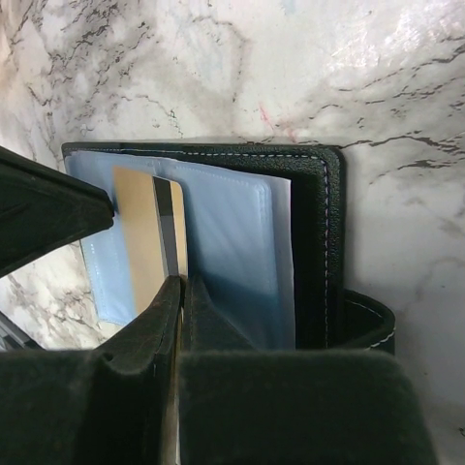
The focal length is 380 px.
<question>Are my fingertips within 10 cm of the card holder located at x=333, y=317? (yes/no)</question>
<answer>Yes.</answer>
